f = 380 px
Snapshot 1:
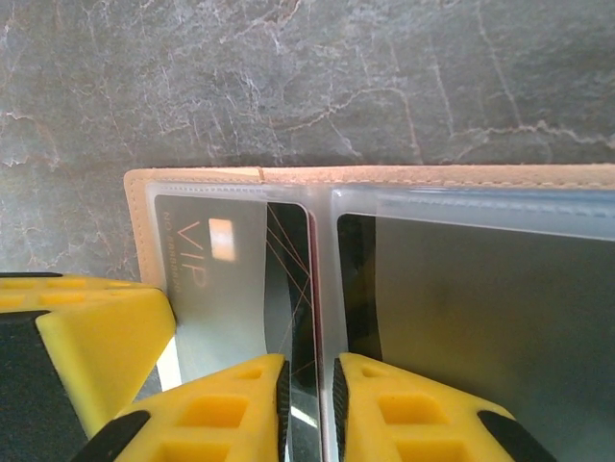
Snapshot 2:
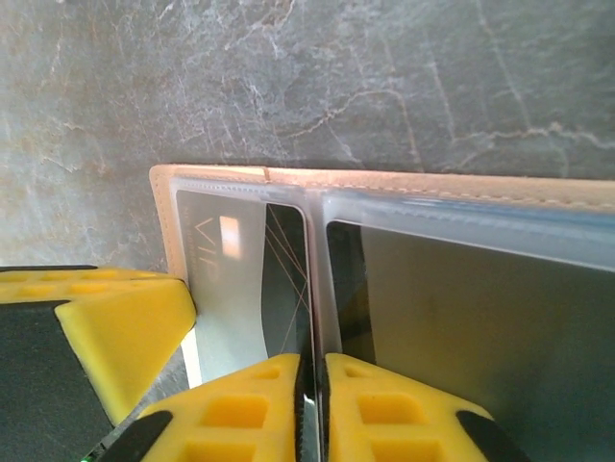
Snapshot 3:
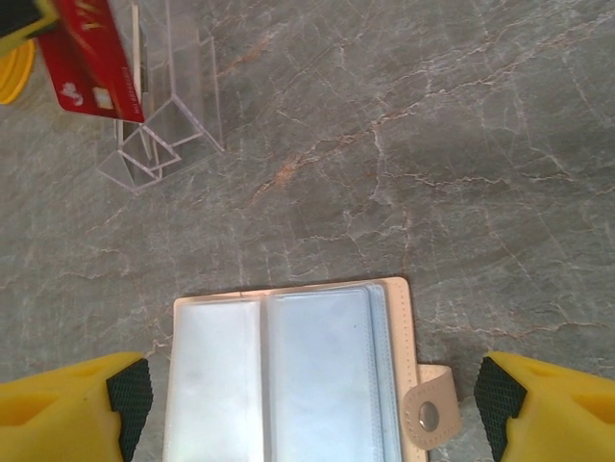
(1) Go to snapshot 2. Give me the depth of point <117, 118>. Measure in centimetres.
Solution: I'd estimate 14.2 cm.
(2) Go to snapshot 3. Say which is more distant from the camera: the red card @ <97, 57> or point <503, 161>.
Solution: Farther: the red card @ <97, 57>
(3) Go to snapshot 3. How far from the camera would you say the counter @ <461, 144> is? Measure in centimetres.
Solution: Looks like 18.5 cm.
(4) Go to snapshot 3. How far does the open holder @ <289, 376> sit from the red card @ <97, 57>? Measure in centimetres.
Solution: Roughly 20.2 cm.
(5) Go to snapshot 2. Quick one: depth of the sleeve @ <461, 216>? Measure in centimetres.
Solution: That's 6.0 cm.
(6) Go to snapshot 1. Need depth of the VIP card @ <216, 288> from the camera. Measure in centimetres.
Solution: Close to 11.0 cm.
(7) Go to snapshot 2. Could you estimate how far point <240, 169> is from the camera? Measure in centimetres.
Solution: Its depth is about 10.0 cm.
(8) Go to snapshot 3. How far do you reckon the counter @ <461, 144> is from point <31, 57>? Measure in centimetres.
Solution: approx 51.4 cm
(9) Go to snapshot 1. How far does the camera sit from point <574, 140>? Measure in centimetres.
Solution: It's roughly 6.0 cm from the lens.
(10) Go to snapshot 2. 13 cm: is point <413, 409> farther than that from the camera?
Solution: no
